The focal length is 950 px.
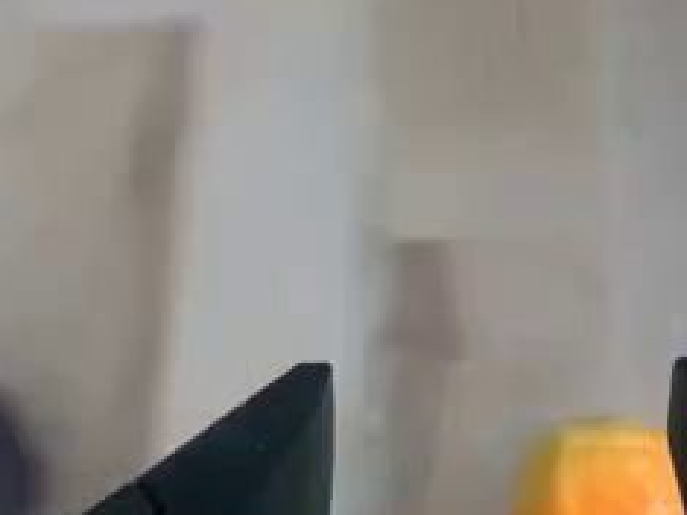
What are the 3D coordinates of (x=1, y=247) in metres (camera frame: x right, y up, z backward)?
(-0.071, 0.002, -0.205)

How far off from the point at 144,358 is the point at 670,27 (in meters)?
0.133

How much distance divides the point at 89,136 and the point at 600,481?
0.434ft

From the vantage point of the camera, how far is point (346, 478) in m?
0.177

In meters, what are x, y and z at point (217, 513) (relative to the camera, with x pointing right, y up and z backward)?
(-0.009, -0.019, -0.071)

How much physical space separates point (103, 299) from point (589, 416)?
0.099 m

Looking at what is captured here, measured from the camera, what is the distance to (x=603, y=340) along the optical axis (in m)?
0.180

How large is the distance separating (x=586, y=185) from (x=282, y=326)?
69 millimetres

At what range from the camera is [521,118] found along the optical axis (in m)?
0.201

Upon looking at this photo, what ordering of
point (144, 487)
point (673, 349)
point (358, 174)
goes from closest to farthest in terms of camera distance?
point (144, 487), point (673, 349), point (358, 174)

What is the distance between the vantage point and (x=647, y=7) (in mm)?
208

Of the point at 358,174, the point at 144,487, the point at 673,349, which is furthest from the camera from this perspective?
the point at 358,174

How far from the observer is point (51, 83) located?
0.219 metres

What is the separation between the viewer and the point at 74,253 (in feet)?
0.663

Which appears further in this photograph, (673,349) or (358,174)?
(358,174)

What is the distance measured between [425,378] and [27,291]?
84mm

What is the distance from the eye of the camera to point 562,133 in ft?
0.651

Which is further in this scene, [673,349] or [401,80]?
[401,80]

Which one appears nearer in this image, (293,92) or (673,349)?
(673,349)

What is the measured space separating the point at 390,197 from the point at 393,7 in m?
0.049

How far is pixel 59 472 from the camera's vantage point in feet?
0.605

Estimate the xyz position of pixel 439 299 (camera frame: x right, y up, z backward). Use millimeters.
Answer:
(20, -8, -188)

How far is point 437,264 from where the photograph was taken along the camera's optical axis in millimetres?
191
